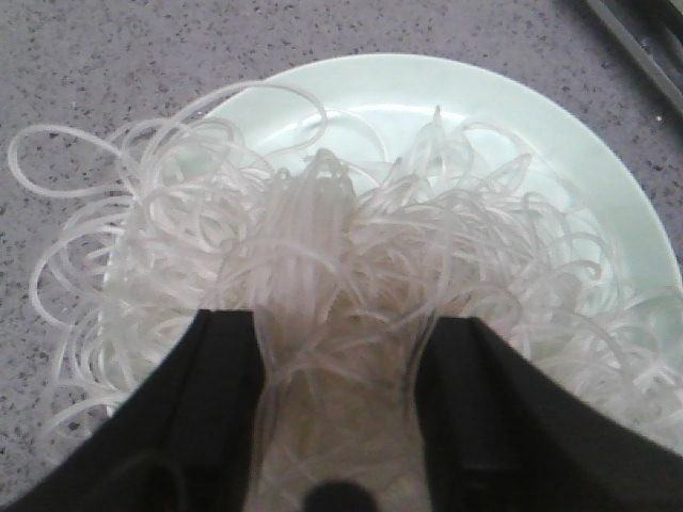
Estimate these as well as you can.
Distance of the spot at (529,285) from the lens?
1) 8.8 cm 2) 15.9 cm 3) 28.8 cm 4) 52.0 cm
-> 2)
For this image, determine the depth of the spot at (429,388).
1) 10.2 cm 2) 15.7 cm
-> 1)
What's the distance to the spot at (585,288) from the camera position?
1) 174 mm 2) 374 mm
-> 1)
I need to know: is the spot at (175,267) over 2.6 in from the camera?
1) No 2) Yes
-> 2)
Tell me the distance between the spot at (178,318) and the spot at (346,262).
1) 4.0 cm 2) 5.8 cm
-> 2)
